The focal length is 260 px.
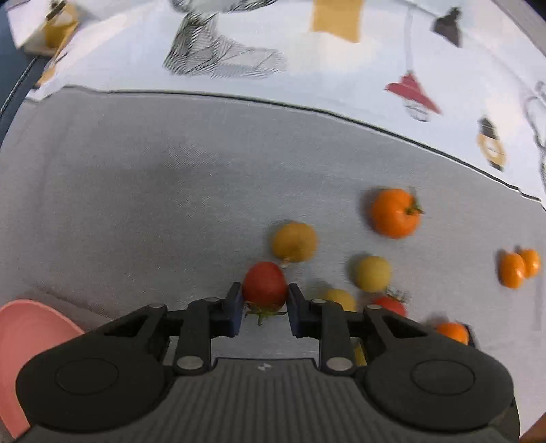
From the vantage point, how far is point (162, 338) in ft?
0.26

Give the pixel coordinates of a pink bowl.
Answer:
(30, 334)

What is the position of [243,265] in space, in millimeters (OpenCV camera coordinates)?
(-16, 26, 172)

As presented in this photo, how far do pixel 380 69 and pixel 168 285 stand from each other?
29.5cm

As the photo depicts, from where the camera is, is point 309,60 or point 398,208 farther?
point 309,60

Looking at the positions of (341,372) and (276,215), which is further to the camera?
(276,215)

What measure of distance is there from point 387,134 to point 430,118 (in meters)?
0.08

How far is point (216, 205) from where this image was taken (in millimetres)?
179

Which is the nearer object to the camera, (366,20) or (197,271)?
(197,271)

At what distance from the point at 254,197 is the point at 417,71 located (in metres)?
0.26

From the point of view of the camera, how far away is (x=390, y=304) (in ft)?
0.52

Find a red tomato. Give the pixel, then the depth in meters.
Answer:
(264,283), 0.136 meters

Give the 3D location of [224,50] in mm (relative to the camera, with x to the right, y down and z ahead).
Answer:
(-43, -176, 205)

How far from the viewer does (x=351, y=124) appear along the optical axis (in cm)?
20.4

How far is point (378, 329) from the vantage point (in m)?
0.08

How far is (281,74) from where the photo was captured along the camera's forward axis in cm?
20.9

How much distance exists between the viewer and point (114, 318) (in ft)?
0.50

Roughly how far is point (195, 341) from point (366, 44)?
0.32 metres

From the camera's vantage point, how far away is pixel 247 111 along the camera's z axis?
7.79 inches
